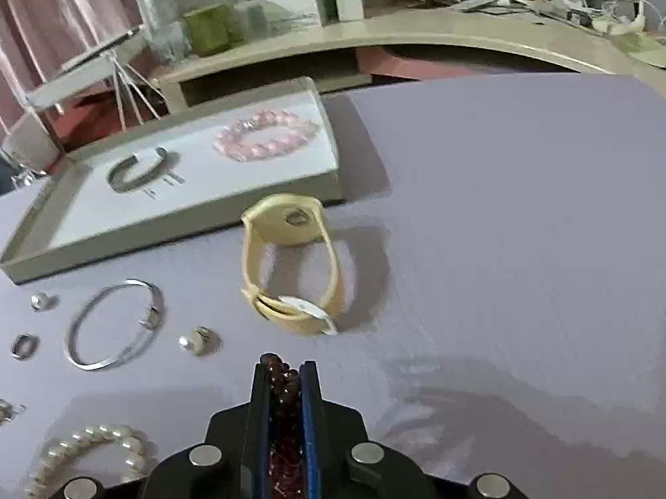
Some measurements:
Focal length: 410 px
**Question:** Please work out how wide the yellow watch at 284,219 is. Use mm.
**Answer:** 56

